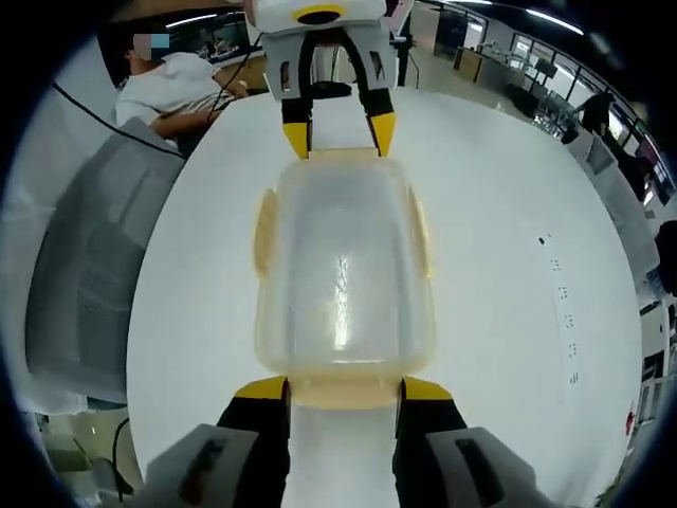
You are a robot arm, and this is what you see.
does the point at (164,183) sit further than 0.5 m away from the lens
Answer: No
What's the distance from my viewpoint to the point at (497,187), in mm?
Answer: 269 mm
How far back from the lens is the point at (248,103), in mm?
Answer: 412 mm
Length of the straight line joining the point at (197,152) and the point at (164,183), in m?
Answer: 0.091 m
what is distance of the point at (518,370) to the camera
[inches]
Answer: 6.5 in
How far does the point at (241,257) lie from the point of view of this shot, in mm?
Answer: 227 mm
